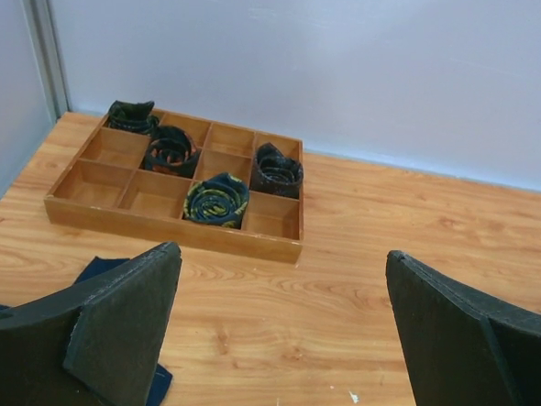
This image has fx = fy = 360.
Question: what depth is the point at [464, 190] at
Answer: 78.0 centimetres

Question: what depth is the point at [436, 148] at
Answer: 78.7 centimetres

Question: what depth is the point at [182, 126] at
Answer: 66.4 centimetres

